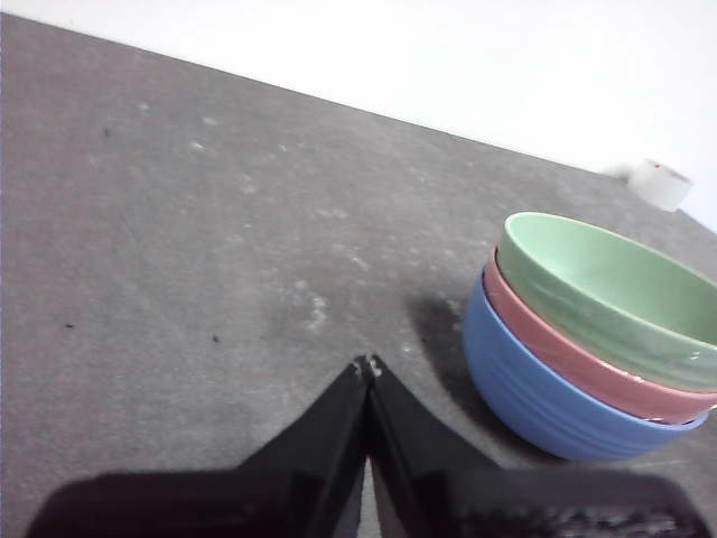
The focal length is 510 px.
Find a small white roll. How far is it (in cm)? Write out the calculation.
Pixel: (661, 183)
Endpoints: (633, 171), (683, 198)
Size in pixels = √((683 − 633)² + (198 − 171)²) = 57 px
Real size ≈ 11.0 cm
Distance from the camera = focal length × real size ÷ size in pixels = 510 × 11.0 ÷ 57 = 98.4 cm
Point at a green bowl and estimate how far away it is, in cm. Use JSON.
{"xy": [611, 286], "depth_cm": 36.0}
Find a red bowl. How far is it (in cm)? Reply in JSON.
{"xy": [571, 356], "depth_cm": 24.9}
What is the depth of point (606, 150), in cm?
103.1
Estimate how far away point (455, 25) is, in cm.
78.9
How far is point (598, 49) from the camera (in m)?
0.883
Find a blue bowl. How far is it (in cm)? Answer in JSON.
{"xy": [538, 387], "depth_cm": 26.4}
